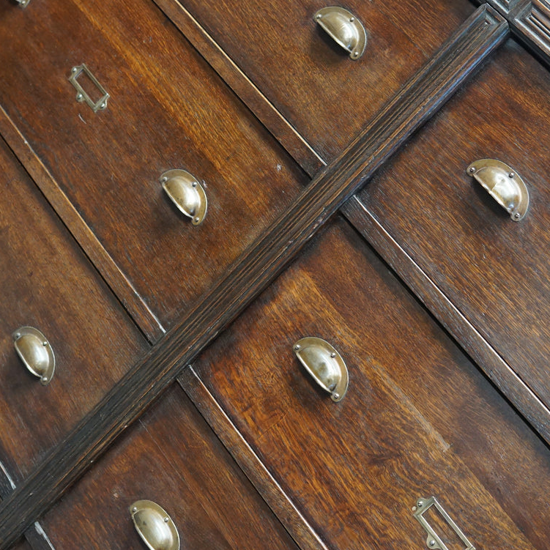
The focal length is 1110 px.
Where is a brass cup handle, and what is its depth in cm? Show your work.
Pixel: (323, 365)
Edges: (303, 338), (345, 394)
Size in pixels = √((345 − 303)² + (394 − 338)²) = 70 px
Real size ≈ 7.0 cm
Distance from the camera = focal length × real size / size in pixels = 1110 × 7.0 / 70 = 111.0 cm
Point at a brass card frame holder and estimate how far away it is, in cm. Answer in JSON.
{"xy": [435, 537], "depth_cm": 105.4}
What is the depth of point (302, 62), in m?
1.194
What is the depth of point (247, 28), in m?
1.226
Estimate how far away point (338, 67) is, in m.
1.179
